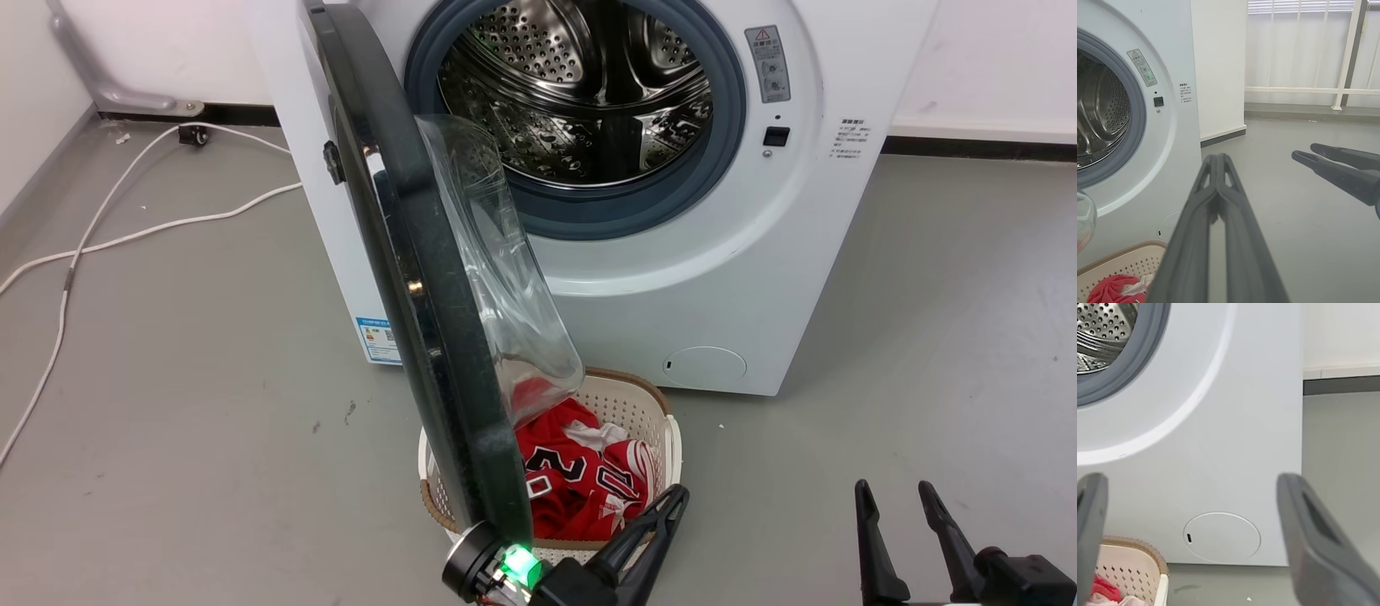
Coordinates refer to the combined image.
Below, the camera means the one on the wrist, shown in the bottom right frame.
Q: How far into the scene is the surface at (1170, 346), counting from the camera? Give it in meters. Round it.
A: The camera is 0.48 m from the surface at (1170, 346).
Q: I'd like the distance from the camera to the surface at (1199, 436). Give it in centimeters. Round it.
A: Depth: 53 cm.
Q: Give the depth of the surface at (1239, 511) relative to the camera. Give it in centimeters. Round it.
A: The camera is 60 cm from the surface at (1239, 511).
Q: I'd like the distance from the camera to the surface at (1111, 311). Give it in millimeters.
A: 838 mm or so.
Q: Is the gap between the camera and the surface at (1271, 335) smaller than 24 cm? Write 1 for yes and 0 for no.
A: 0
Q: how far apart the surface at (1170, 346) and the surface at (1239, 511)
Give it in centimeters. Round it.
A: That's roughly 25 cm.
